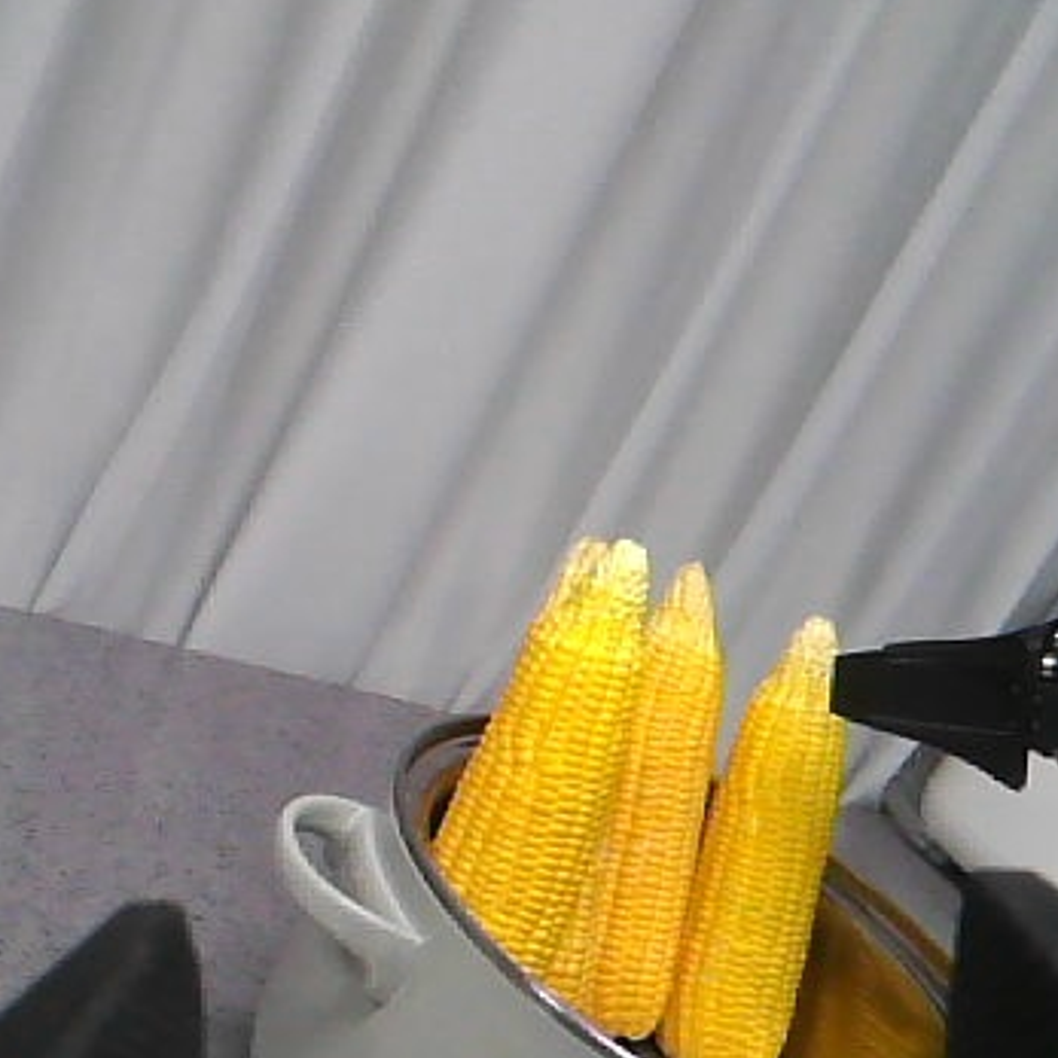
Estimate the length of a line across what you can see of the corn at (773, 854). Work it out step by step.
Physical span ≈ 4.4 cm
Edge pixels: (706, 839), (822, 865)
Span in the image = √((822 − 706)² + (865 − 839)²) = 119 px
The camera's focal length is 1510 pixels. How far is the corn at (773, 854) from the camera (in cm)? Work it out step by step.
Depth = focal length × physical span ÷ span in the image = 1510 × 4.4 ÷ 119 = 55.8 cm
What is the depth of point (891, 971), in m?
0.574
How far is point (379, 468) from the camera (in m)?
0.832
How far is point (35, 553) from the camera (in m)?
0.788
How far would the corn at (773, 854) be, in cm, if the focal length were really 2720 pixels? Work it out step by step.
Depth = focal length × physical span ÷ span in the image = 2720 × 4.4 ÷ 119 = 100.6 cm
